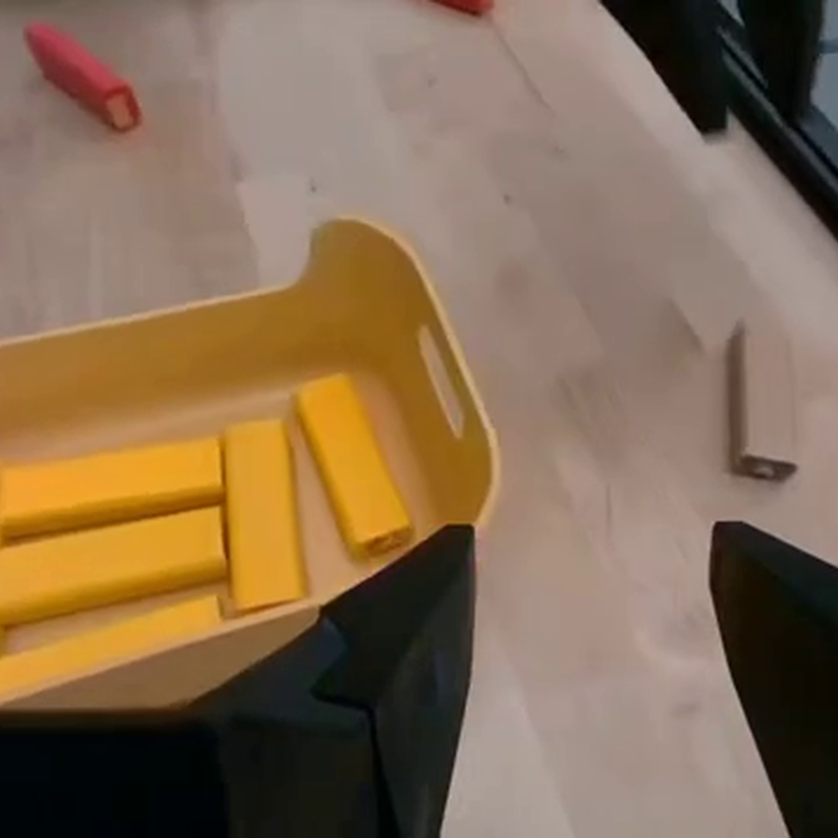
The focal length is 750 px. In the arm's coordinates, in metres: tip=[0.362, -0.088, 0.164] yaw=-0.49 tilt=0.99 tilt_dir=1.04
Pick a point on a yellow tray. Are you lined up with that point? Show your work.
Yellow tray: pixel (126, 350)
Going straight down, the gripper lands at: (521, 780)
Gap right in the image ≈ -0.149 m
Gap up in the image ≈ 0.133 m
Image right, in the arm's axes = (cos(yaw), sin(yaw)) = (cos(-0.49), sin(-0.49)) = (0.882, -0.471)
Image up, in the arm's axes = (-sin(yaw), cos(yaw)) = (0.471, 0.882)
Move = gap right · image right + gap up · image up = -0.149 · (0.882, -0.471) + 0.133 · (0.471, 0.882) = (-0.069, 0.187) m
Target = tip + move = (0.362, -0.088) + (-0.069, 0.187) = (0.293, 0.099) m
Distance to move = √((-0.069)² + 0.187²) = 0.199 m
Lined up (within 0.02 m)? 0.199 ≥ 0.02, so no
